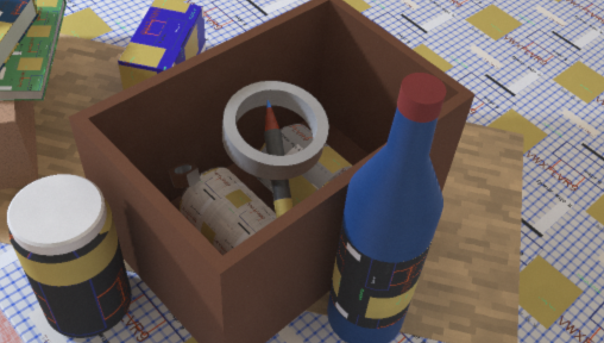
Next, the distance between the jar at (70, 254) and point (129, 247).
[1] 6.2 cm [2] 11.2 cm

2

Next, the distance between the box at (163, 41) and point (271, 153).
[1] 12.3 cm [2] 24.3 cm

2

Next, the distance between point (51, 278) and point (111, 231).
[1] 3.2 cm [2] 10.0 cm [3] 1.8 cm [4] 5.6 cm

4

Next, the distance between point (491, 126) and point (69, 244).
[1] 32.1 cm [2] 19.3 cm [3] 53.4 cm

3

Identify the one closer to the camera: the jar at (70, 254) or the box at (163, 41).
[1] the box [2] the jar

2

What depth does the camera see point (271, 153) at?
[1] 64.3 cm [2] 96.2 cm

1

